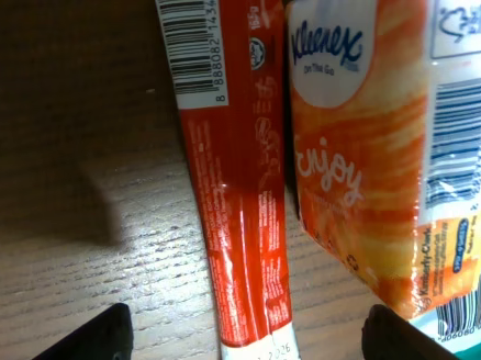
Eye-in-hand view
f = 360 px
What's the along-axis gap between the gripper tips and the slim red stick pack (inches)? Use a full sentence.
The forward offset of the slim red stick pack from the gripper's fingertips along the gripper's pointing direction is 1.0 in.
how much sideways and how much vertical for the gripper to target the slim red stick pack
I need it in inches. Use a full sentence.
Centering the claw on the slim red stick pack means moving it 0.2 in left and 2.7 in up.
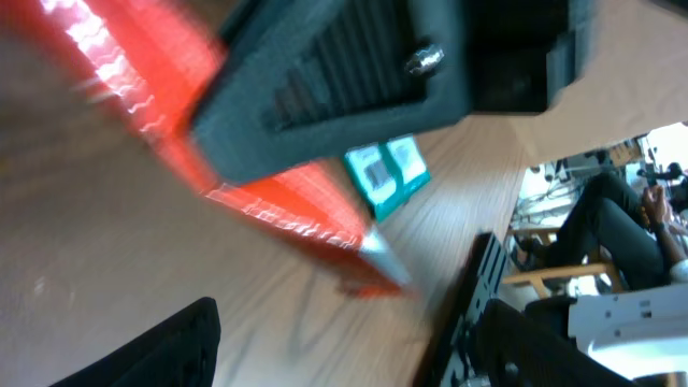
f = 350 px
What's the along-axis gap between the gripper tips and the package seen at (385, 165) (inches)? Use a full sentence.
The forward offset of the package seen at (385, 165) from the gripper's fingertips along the gripper's pointing direction is 14.0 in.
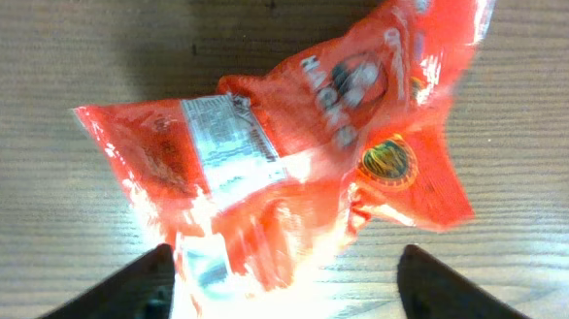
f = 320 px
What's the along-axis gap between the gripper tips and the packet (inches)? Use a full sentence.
The forward offset of the packet from the gripper's fingertips along the gripper's pointing direction is 0.9 in.
